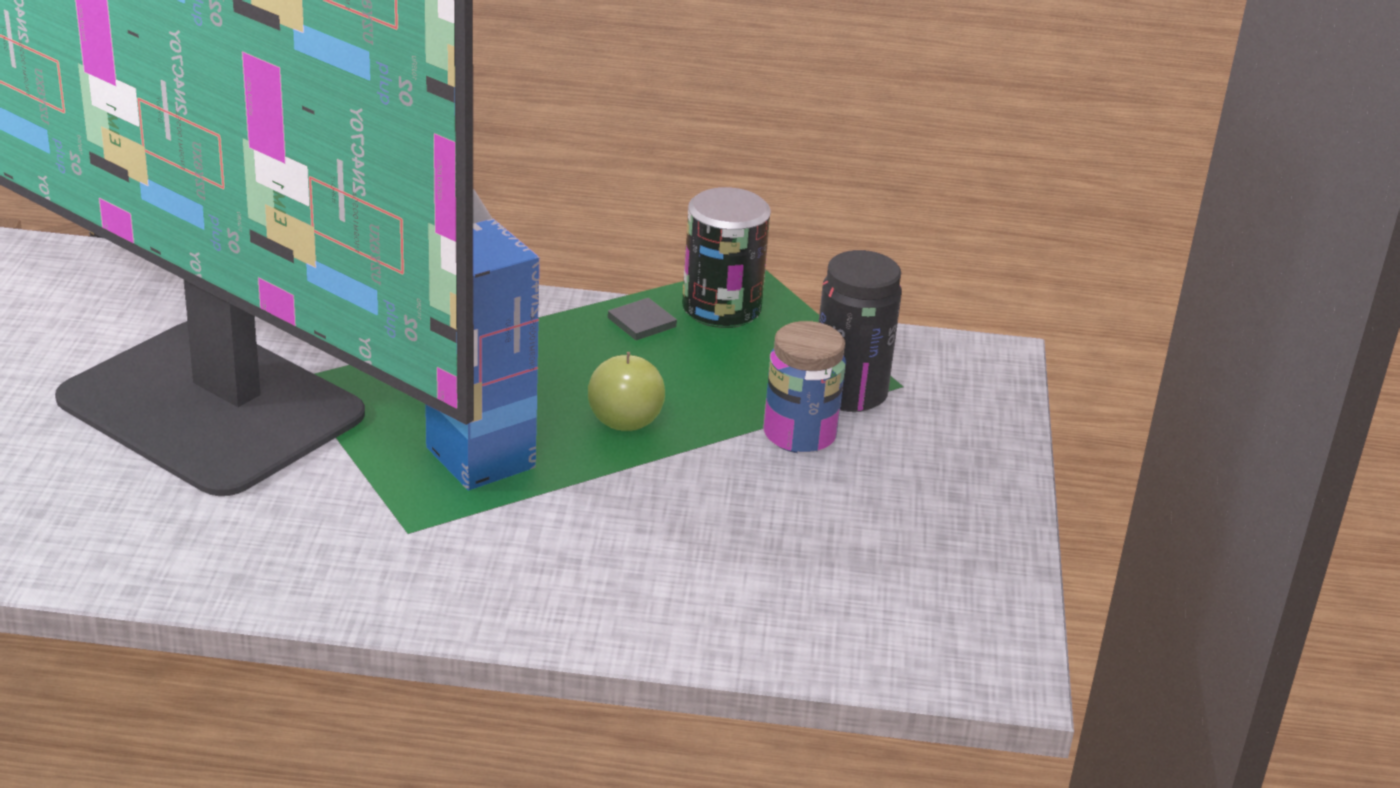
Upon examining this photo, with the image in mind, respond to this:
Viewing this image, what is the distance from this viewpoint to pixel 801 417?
64.29 inches

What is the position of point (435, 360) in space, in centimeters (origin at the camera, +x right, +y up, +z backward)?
(-19.2, 2.4, -144.5)

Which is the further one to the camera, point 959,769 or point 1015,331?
point 1015,331

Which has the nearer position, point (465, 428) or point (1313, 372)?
point (1313, 372)

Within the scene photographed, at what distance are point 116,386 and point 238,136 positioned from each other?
300mm

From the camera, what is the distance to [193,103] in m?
1.494

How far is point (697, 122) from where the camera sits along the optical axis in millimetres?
4205

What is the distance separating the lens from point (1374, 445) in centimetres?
333.7

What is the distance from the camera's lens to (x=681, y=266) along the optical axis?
3.694 meters

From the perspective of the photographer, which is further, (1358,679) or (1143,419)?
(1143,419)

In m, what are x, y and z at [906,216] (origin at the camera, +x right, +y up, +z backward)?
(0.406, 0.349, -3.912)

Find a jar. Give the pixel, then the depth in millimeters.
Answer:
(804, 387), 1617 millimeters

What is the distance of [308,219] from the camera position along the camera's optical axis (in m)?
1.467

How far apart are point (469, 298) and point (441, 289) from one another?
0.076 ft

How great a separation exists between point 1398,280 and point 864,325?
56.2 cm

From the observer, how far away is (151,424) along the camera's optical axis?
1.621 meters

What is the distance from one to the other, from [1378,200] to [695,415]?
2.184ft

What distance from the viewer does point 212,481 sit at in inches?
61.50
